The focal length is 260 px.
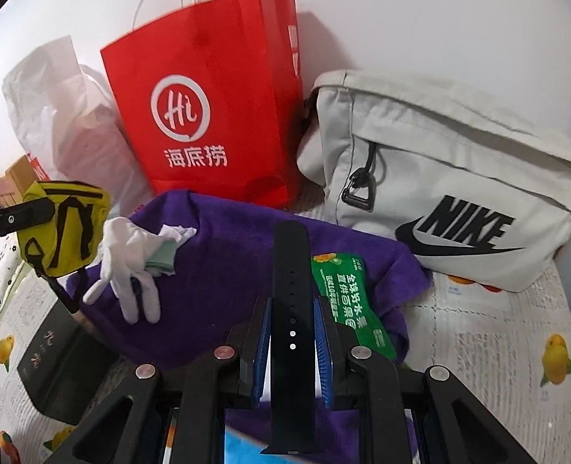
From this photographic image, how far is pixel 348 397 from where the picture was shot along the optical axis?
0.208 feet

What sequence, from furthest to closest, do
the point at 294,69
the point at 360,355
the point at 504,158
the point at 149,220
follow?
the point at 149,220, the point at 294,69, the point at 504,158, the point at 360,355

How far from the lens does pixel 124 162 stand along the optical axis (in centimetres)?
33.8

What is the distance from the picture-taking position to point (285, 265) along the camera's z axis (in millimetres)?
132

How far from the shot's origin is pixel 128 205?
361mm

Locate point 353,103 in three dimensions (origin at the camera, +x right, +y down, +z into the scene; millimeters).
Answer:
(60, -114, 203)

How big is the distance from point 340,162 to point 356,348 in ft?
0.664

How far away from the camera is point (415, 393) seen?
0.060 m

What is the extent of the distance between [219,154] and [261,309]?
0.751 ft

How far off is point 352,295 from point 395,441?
16.8cm

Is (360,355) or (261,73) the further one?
(261,73)

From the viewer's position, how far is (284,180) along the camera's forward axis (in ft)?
0.987

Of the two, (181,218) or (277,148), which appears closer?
(277,148)

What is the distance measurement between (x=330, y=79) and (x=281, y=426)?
24.9 centimetres

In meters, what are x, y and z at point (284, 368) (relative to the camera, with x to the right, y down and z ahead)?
(-0.001, 0.057, 0.097)

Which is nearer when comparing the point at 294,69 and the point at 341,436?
the point at 341,436

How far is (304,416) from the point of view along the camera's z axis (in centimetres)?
8.1

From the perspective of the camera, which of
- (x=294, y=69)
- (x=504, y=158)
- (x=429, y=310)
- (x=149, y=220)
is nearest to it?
(x=504, y=158)

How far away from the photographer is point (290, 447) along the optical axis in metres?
0.071

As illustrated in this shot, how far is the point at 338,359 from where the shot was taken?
0.248 feet

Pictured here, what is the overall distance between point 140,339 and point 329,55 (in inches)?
15.84

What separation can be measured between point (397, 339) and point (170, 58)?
1.125 feet

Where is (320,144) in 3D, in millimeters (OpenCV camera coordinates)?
(37, -95, 267)
